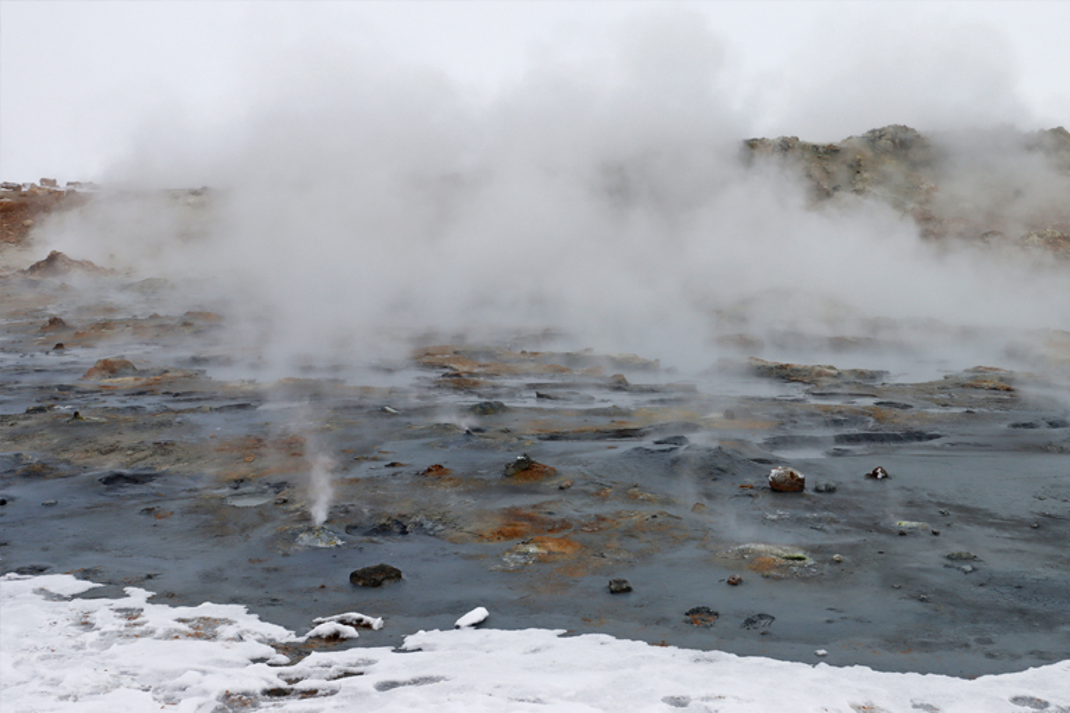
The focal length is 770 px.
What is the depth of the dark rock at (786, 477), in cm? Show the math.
Endpoints: (767, 479), (805, 479)
Real span: about 31.6 cm
Apparent span = 805 - 767 = 38 px
Distance = focal length * real span / apparent span = 770 * 31.6 / 38 = 640.3 cm
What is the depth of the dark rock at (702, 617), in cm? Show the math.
Endpoints: (685, 616), (719, 616)
Real span: about 18.4 cm
Apparent span = 719 - 685 = 34 px
Distance = focal length * real span / apparent span = 770 * 18.4 / 34 = 416.7 cm
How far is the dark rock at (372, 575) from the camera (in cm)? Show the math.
Endpoints: (349, 581), (401, 571)
Real span: about 31.8 cm
Apparent span = sqrt((401 - 349)^2 + (581 - 571)^2) = 53 px
Distance = focal length * real span / apparent span = 770 * 31.8 / 53 = 462.0 cm
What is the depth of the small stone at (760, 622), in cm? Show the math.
Endpoints: (743, 622), (775, 619)
Real span: about 17.0 cm
Apparent span = sqrt((775 - 743)^2 + (622 - 619)^2) = 32 px
Distance = focal length * real span / apparent span = 770 * 17.0 / 32 = 409.1 cm
